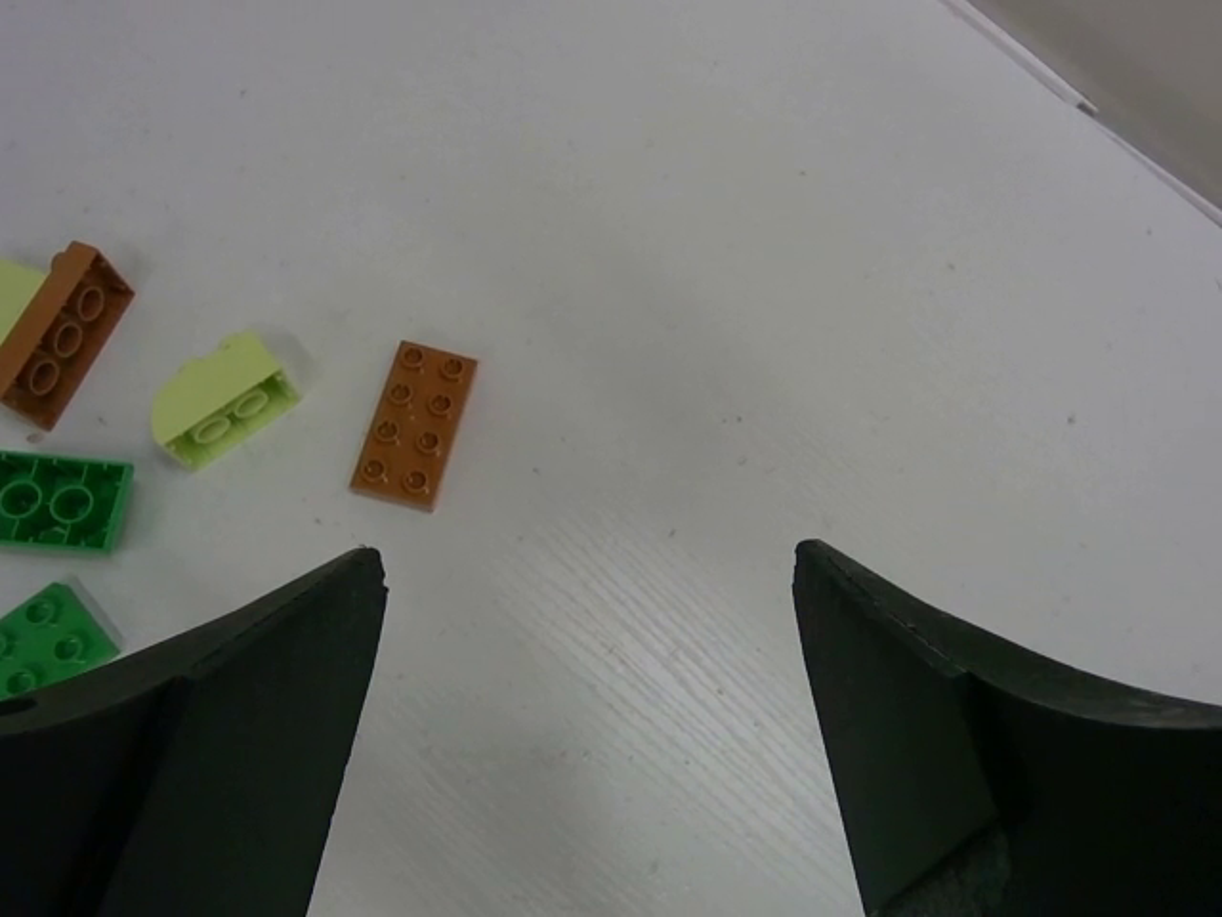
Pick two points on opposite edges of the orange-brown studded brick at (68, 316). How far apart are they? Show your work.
Actual size ≈ 6.2 cm
Edges: (12, 408), (104, 260)
Size in the image = √((104 - 12)² + (408 - 260)²) = 174 px
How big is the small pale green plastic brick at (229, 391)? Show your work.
Actual size ≈ 4.6 cm
Edges: (157, 440), (275, 361)
Size in the image = √((275 - 157)² + (440 - 361)²) = 142 px
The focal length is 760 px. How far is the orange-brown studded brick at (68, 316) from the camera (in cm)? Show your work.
Depth = focal length × actual size / size in the image = 760 × 6.2 / 174 = 27.1 cm
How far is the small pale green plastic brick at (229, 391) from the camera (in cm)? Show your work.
Depth = focal length × actual size / size in the image = 760 × 4.6 / 142 = 24.6 cm
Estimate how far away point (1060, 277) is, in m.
0.380
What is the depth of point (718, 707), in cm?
28.6
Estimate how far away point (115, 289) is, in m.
0.289
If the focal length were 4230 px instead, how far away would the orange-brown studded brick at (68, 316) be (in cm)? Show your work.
Depth = focal length × actual size / size in the image = 4230 × 6.2 / 174 = 150.7 cm
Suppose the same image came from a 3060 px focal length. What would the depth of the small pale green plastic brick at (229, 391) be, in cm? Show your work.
Depth = focal length × actual size / size in the image = 3060 × 4.6 / 142 = 99.1 cm
